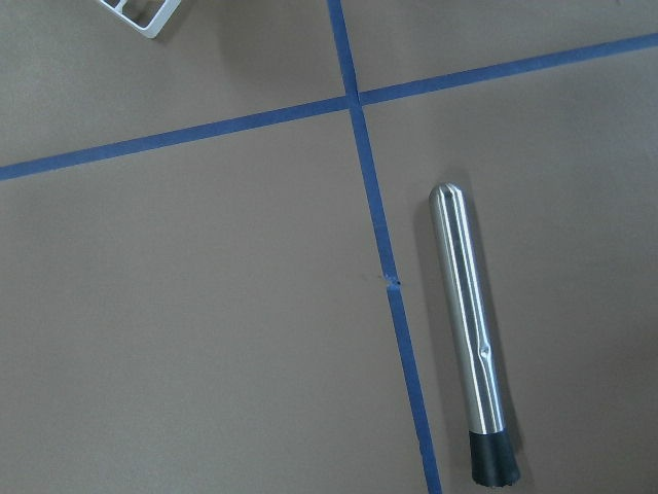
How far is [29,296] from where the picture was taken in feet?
1.160

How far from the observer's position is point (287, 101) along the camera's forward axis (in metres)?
0.352

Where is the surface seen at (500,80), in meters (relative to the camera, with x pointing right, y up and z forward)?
(0.125, 0.124, 0.352)

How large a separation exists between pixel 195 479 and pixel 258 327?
0.396ft

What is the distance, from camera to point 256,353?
352mm

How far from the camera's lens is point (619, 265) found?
35.0 cm

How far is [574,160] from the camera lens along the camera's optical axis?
1.151 feet

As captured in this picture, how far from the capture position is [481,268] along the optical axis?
0.351 meters

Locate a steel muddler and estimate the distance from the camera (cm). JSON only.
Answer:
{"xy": [473, 351], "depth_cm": 33.6}

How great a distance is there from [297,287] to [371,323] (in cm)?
6.1

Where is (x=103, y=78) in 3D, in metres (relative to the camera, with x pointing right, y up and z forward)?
(-0.167, 0.127, 0.353)

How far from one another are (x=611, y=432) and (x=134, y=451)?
0.352 m

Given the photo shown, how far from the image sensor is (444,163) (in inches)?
13.84

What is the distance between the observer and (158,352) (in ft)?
1.157

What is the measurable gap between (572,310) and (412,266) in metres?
0.121
